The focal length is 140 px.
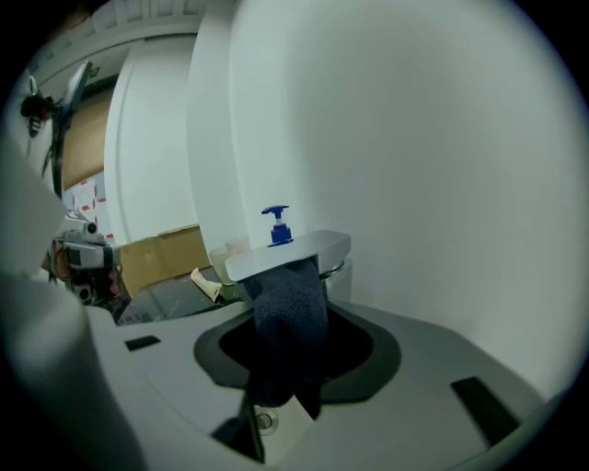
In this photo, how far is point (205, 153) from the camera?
472mm

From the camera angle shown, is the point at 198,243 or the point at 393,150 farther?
the point at 198,243

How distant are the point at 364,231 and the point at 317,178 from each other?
0.10 metres

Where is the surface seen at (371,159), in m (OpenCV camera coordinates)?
(0.076, -0.075, 0.120)

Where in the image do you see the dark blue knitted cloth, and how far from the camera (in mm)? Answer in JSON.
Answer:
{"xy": [290, 323], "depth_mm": 70}

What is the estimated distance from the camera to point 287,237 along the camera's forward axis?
203mm

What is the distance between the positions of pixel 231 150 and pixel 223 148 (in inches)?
1.45

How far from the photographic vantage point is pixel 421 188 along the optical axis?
0.09 meters

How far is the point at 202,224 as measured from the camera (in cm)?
52.0

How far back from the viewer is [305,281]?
0.286 feet

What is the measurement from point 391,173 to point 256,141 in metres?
0.37

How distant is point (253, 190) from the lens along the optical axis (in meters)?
0.44

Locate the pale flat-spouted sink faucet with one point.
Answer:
(290,255)

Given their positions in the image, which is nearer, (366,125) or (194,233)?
(366,125)

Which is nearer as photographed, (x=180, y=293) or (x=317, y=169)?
(x=317, y=169)

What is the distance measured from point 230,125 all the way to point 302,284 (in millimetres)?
724

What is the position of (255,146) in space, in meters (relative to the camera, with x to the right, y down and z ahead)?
(-0.116, -0.248, 0.350)

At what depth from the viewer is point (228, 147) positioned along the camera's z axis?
51.5cm

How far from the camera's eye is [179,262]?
2.334 ft
